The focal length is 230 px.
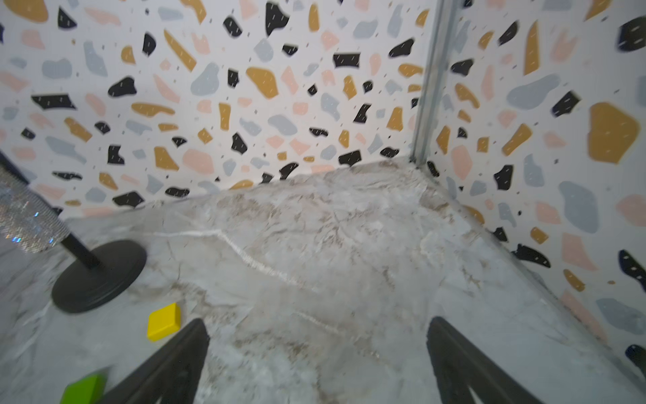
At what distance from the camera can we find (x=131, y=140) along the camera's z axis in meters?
0.431

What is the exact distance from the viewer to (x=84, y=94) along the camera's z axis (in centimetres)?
37.7

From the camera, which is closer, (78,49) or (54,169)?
(78,49)

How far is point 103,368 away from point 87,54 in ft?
1.366

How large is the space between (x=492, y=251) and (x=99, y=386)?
1.647 feet

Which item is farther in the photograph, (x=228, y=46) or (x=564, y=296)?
(x=228, y=46)

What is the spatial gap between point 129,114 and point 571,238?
70.5 centimetres

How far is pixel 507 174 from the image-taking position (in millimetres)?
363

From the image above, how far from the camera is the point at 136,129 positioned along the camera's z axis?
0.423 meters

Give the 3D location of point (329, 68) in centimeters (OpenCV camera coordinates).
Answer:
(2.1, -23.4, 42.9)

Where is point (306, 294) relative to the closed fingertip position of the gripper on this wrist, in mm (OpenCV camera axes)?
(-15, 66, 207)

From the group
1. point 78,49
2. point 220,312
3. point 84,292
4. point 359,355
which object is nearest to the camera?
point 359,355

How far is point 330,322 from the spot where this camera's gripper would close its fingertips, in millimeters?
199

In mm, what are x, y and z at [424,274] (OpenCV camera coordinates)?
(145, 94, 307)

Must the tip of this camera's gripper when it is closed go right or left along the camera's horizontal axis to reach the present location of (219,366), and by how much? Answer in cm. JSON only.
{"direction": "left", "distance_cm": 10.7}

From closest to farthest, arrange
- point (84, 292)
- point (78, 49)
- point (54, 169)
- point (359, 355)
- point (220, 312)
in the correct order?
point (359, 355)
point (220, 312)
point (84, 292)
point (78, 49)
point (54, 169)

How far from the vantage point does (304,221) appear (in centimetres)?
40.2

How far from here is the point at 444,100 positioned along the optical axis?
0.466 metres

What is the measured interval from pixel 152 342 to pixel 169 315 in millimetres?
33

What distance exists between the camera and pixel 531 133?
1.053ft

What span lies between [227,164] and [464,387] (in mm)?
505

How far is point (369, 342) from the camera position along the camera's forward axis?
253mm

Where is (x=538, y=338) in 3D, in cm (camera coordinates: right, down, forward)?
(23.7, 13.9, 24.2)

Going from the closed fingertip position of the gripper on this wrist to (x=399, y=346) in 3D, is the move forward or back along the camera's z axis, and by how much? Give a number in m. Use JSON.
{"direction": "forward", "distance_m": 0.153}

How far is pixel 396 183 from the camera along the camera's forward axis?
0.459 m

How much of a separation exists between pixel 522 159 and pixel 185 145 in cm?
58.7

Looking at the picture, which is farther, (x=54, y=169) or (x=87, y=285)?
(x=54, y=169)
